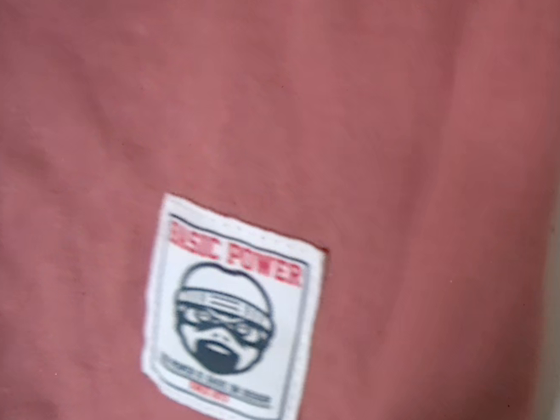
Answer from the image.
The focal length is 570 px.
**Camera-wise, the surface at x=392, y=175 or the surface at x=66, y=160, which is closer?**
surface at x=392, y=175

**How do the surface at x=218, y=371 and the surface at x=430, y=170 compare, which is closer to the camera?**
surface at x=430, y=170

**What's the camera depth reading for the surface at x=448, y=376, in cm? Number only.**
9.9

**Can you tell how far the surface at x=192, y=49 is from the camera, in cm? Number only.**
11.8

